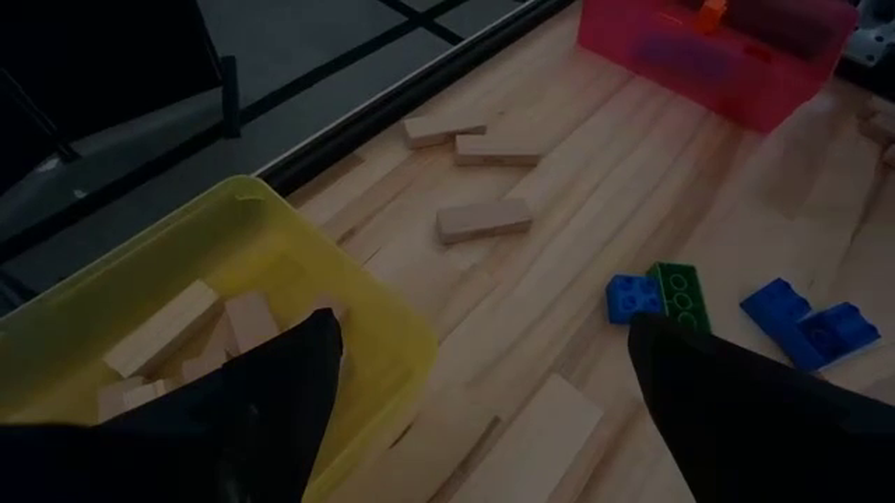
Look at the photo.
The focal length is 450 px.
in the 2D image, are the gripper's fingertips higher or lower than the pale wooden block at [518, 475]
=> higher
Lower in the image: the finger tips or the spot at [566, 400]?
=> the spot at [566, 400]
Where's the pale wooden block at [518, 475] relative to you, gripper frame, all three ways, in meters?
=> 0.031 right / 0.168 down / 0.119 forward
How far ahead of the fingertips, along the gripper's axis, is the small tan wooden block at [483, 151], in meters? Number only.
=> 0.318
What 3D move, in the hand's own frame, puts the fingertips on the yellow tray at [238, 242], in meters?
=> 0.168 left / 0.049 down / 0.220 forward
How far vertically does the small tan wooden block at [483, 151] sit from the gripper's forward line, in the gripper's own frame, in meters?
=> 0.005 up
